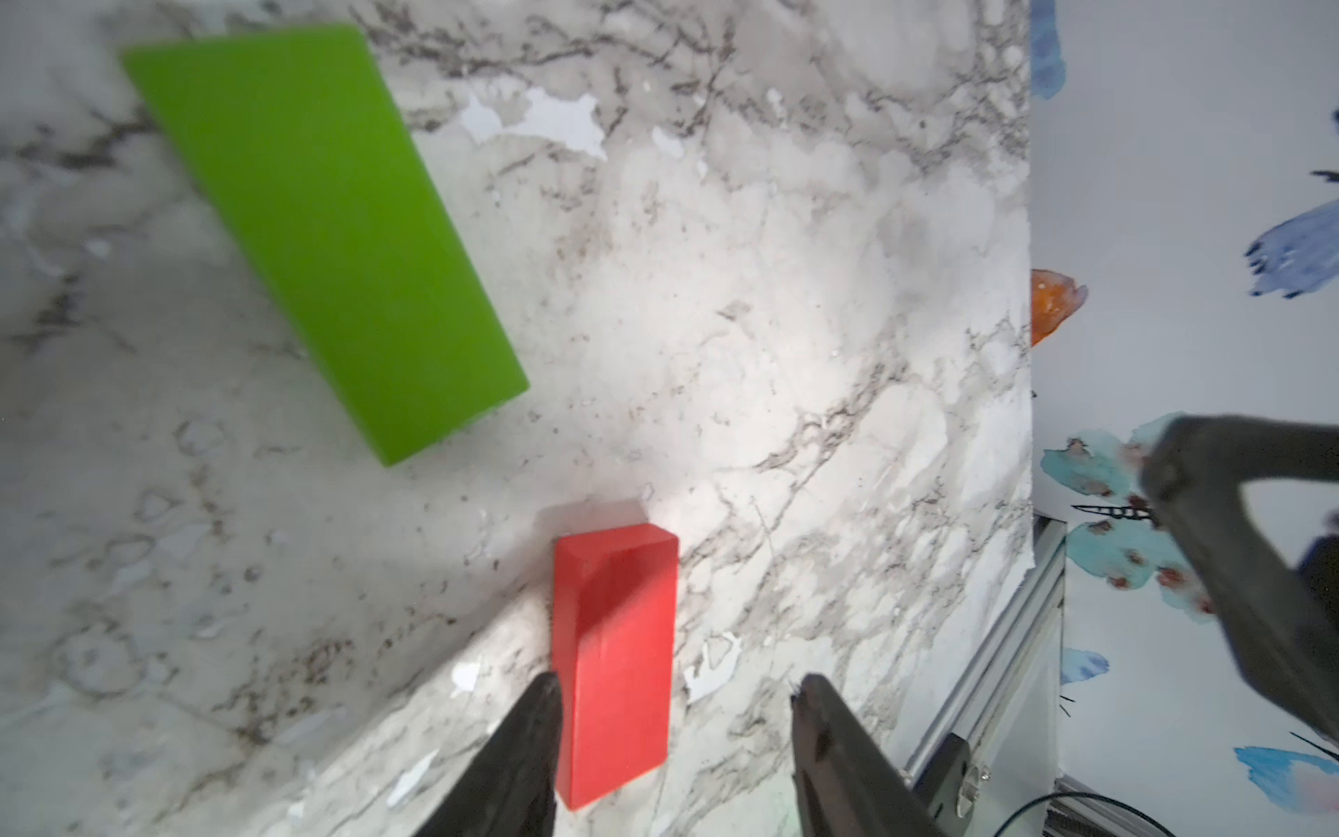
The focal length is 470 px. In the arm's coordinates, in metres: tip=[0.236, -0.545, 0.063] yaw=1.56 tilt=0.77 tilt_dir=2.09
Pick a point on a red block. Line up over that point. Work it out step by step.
Red block: pixel (616, 568)
Where the gripper would land: (608, 637)
Offset right in the picture ~ 0.003 m
Offset up in the picture ~ 0.016 m
Picture right, in the arm's axes = (cos(yaw), sin(yaw)) = (cos(1.56), sin(1.56)) = (0.011, 1.000)
Picture up, in the arm's axes = (-sin(yaw), cos(yaw)) = (-1.000, 0.011)
Move = offset right * picture right + offset up * picture up = 0.003 * (0.011, 1.000) + 0.016 * (-1.000, 0.011) = (-0.016, 0.003) m
Goal = tip + move = (0.236, -0.545) + (-0.016, 0.003) = (0.220, -0.542) m
Distance to move = sqrt((-0.016)**2 + 0.003**2) = 0.016 m
Lined up before the move (within 0.02 m)? 0.016 < 0.02, so yes
